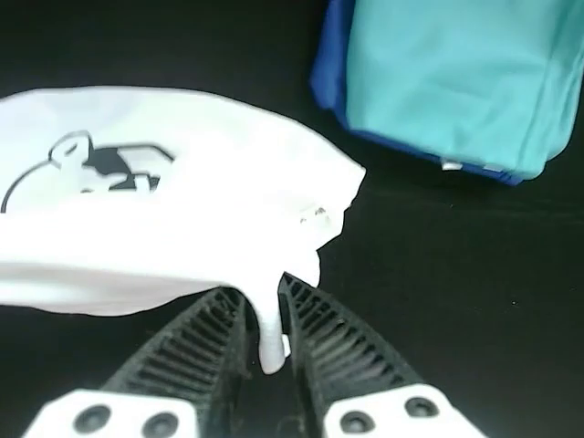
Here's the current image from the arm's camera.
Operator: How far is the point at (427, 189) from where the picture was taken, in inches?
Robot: It's roughly 12.4 inches from the lens.
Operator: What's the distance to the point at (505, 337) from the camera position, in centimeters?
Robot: That's 32.2 centimeters.
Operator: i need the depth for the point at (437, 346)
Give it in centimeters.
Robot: It's about 31.3 centimeters away.
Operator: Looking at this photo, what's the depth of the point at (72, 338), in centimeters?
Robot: Estimated at 27.9 centimeters.
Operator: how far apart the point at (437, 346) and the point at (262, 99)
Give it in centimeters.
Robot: Best guess: 22.6 centimeters.
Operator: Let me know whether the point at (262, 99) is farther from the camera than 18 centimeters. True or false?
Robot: true
